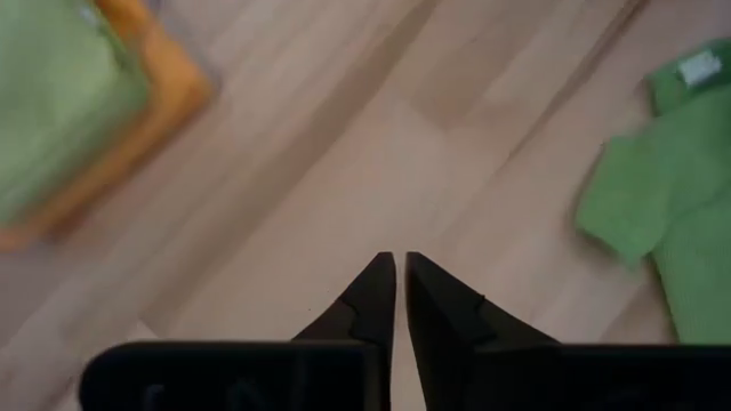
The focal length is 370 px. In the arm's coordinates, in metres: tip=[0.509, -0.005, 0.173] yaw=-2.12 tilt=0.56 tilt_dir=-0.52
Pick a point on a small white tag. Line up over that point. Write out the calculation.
Small white tag: at (701, 66)
Going straight down, the gripper lands at: (387, 282)
Gap right in the picture ≈ 0.234 m
Gap up in the picture ≈ 0.156 m
Picture right, in the arm's axes = (cos(yaw), sin(yaw)) = (cos(-2.12), sin(-2.12)) = (-0.522, -0.853)
Picture up, in the arm's axes = (-sin(yaw), cos(yaw)) = (0.853, -0.522)
Move = gap right × picture right + gap up × picture up = 0.234 × (-0.522, -0.853) + 0.156 × (0.853, -0.522) = (0.011, -0.281) m
New position = tip + move = (0.509, -0.005) + (0.011, -0.281) = (0.520, -0.286) m
Distance to move = √(0.011² + (-0.281)²) = 0.281 m
Lined up to begin with (within 0.02 m)? 0.281 ≥ 0.02, so no
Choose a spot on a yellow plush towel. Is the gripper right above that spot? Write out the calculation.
Yellow plush towel: at (181, 90)
Going straight down, the gripper lands at: (387, 282)
Gap right in the picture ≈ -0.157 m
Gap up in the picture ≈ 0.144 m
Picture right, in the arm's axes = (cos(yaw), sin(yaw)) = (cos(-2.12), sin(-2.12)) = (-0.522, -0.853)
Picture up, in the arm's axes = (-sin(yaw), cos(yaw)) = (0.853, -0.522)
Move = gap right × picture right + gap up × picture up = -0.157 × (-0.522, -0.853) + 0.144 × (0.853, -0.522) = (0.205, 0.059) m
New position = tip + move = (0.509, -0.005) + (0.205, 0.059) = (0.714, 0.054) m
Distance to move = √(0.205² + 0.059²) = 0.213 m
Lined up (within 0.02 m)? 0.213 ≥ 0.02, so no
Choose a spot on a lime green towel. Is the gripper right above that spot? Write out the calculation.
Lime green towel: at (72, 78)
Going straight down, the gripper lands at: (387, 282)
Gap right in the picture ≈ -0.223 m
Gap up in the picture ≈ 0.142 m
Picture right, in the arm's axes = (cos(yaw), sin(yaw)) = (cos(-2.12), sin(-2.12)) = (-0.522, -0.853)
Picture up, in the arm's axes = (-sin(yaw), cos(yaw)) = (0.853, -0.522)
Move = gap right × picture right + gap up × picture up = -0.223 × (-0.522, -0.853) + 0.142 × (0.853, -0.522) = (0.238, 0.116) m
New position = tip + move = (0.509, -0.005) + (0.238, 0.116) = (0.747, 0.111) m
Distance to move = √(0.238² + 0.116²) = 0.265 m
Lined up (within 0.02 m)? 0.265 ≥ 0.02, so no
